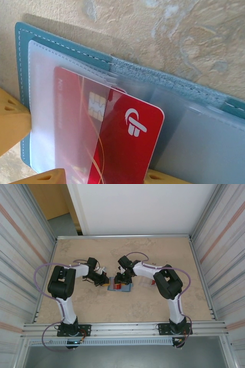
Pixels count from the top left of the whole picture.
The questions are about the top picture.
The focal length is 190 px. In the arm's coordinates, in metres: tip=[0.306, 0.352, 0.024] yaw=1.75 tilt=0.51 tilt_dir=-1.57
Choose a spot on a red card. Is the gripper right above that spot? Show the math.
Red card: pixel (124, 153)
Where the gripper would land: (100, 176)
Offset right in the picture ≈ 0.014 m
Offset up in the picture ≈ 0.022 m
Picture right, in the arm's axes = (cos(yaw), sin(yaw)) = (cos(1.75), sin(1.75)) = (-0.178, 0.984)
Picture up, in the arm's axes = (-sin(yaw), cos(yaw)) = (-0.984, -0.178)
Move = offset right × picture right + offset up × picture up = 0.014 × (-0.178, 0.984) + 0.022 × (-0.984, -0.178) = (-0.024, 0.010) m
Goal = tip + move = (0.306, 0.352) + (-0.024, 0.010) = (0.282, 0.362) m
Distance to move = √((-0.024)² + 0.010²) = 0.026 m
Lined up (within 0.02 m)? 0.026 ≥ 0.02, so no
